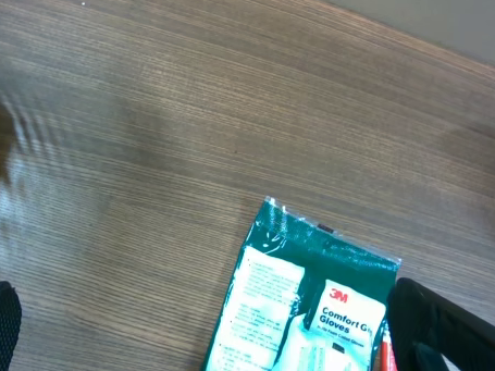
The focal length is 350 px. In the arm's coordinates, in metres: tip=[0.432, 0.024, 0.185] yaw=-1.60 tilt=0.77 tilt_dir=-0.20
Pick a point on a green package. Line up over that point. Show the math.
Green package: pixel (301, 320)
Going straight down, the gripper lands at: (161, 290)
Offset right in the image ≈ 0.112 m
Offset up in the image ≈ -0.022 m
Image right, in the arm's axes = (cos(yaw), sin(yaw)) = (cos(-1.60), sin(-1.60)) = (-0.029, -1.000)
Image up, in the arm's axes = (-sin(yaw), cos(yaw)) = (1.000, -0.029)
Move = offset right · image right + offset up · image up = 0.112 · (-0.029, -1.000) + (-0.022) · (1.000, -0.029) = (-0.025, -0.111) m
New position = tip + move = (0.432, 0.024) + (-0.025, -0.111) = (0.407, -0.087) m
Distance to move = √((-0.025)² + (-0.111)²) = 0.114 m
Lined up before moving (within 0.02 m)? 0.114 ≥ 0.02, so no
